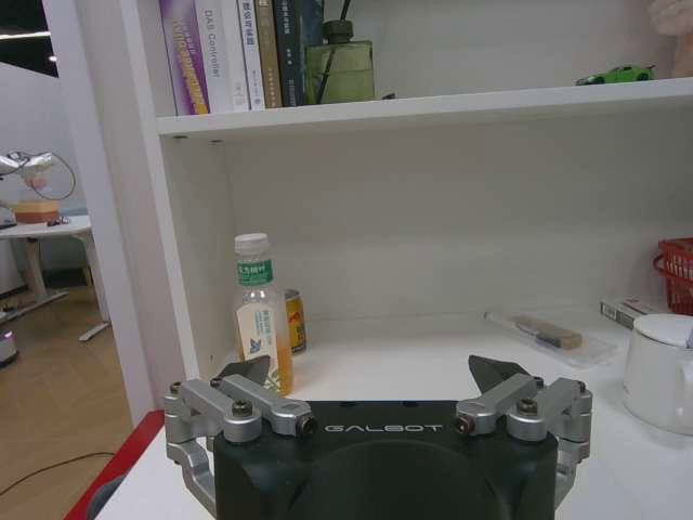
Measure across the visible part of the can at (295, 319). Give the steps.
Physical span ≈ 9.4 cm
Endpoints: (292, 290), (299, 351)
Apparent span = √((299 - 292)² + (351 - 290)²) = 61 px
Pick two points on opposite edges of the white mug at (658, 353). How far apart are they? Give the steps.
Physical span ≈ 11.5 cm
Endpoints: (658, 314), (658, 426)
Apparent span = 426 - 314 = 112 px
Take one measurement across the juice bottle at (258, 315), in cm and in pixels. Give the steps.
Physical span ≈ 6.0 cm
Endpoints: (235, 318), (285, 312)
Apparent span = √((285 - 235)² + (318 - 312)²) = 50 px
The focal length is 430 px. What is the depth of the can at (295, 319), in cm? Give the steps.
Distance = focal length × physical span / apparent span = 430 × 9.4 / 61 = 66.3 cm
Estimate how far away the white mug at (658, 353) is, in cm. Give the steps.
Distance = focal length × physical span / apparent span = 430 × 11.5 / 112 = 44.2 cm
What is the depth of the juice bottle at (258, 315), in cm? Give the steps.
Distance = focal length × physical span / apparent span = 430 × 6.0 / 50 = 51.6 cm
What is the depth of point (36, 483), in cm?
150.0
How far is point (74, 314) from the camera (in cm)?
320.1
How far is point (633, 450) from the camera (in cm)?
40.2
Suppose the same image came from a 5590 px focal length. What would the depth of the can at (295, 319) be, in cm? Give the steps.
Distance = focal length × physical span / apparent span = 5590 × 9.4 / 61 = 861.4 cm
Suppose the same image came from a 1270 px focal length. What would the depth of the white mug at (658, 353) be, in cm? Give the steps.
Distance = focal length × physical span / apparent span = 1270 × 11.5 / 112 = 130.4 cm
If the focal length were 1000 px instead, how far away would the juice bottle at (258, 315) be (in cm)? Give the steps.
Distance = focal length × physical span / apparent span = 1000 × 6.0 / 50 = 120.0 cm
